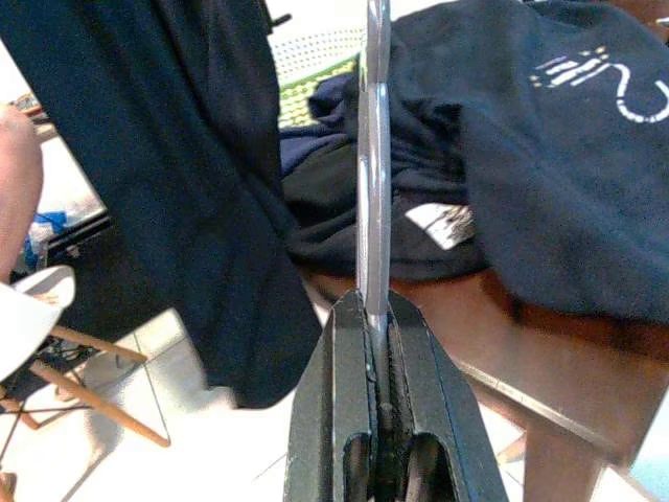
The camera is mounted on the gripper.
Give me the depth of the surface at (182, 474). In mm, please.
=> Depth: 1042 millimeters.
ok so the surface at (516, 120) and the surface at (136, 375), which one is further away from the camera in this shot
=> The surface at (136, 375) lies farther out.
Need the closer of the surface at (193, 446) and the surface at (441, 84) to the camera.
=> The surface at (441, 84) is the nearer one.
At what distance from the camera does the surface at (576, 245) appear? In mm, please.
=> It's roughly 211 millimeters from the lens.
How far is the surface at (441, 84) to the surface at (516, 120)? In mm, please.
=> Best guess: 78 millimeters.
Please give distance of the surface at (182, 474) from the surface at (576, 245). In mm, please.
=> 1124 millimeters or so.
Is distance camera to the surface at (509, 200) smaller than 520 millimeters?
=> Yep.
